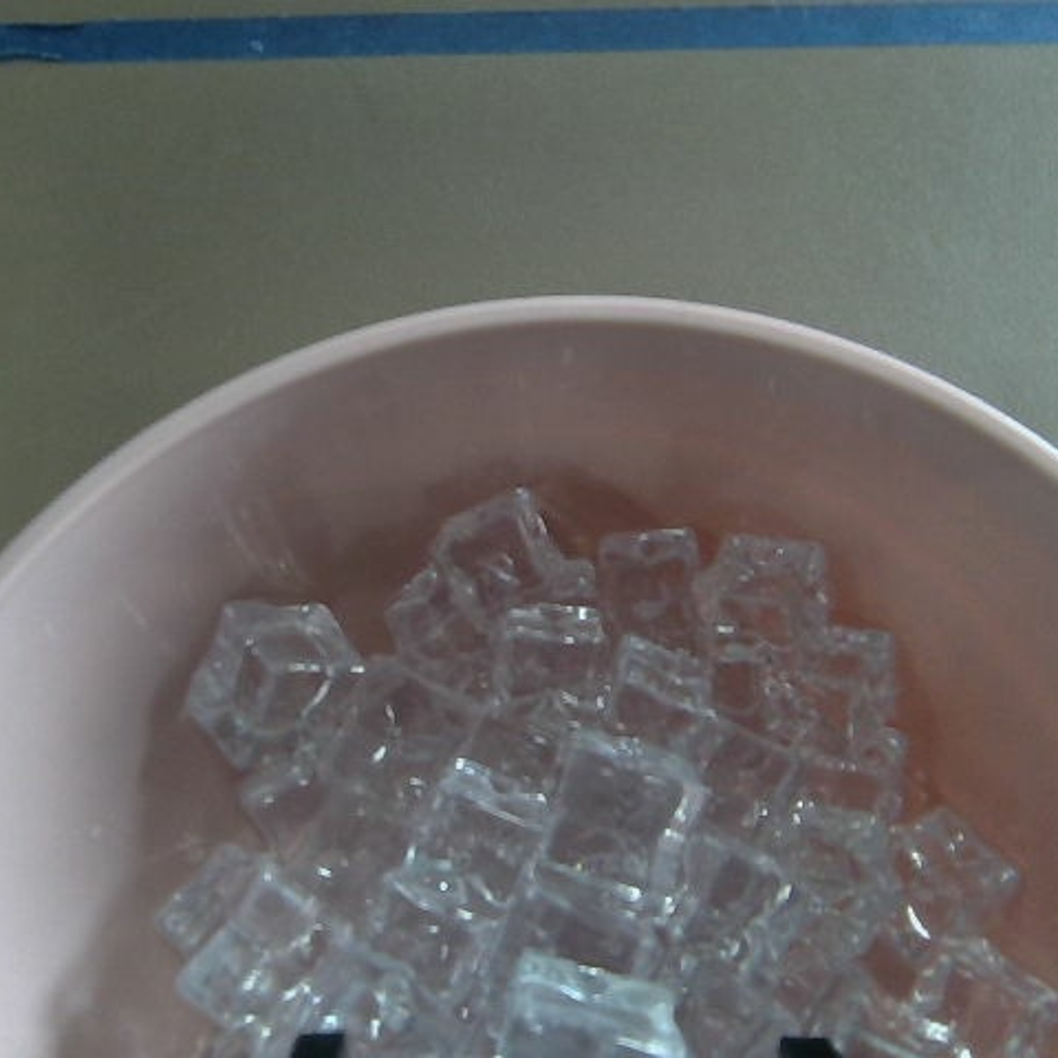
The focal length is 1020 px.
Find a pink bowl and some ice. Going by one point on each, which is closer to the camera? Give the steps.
Pink bowl: pixel (38, 794), depth ≈ 16.2 cm
Ice: pixel (644, 567), depth ≈ 19.3 cm
Compare the depths: 16.2 < 19.3
Closer to the camera: pink bowl
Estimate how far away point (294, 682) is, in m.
0.185
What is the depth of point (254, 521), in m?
0.164
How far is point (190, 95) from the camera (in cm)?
23.7
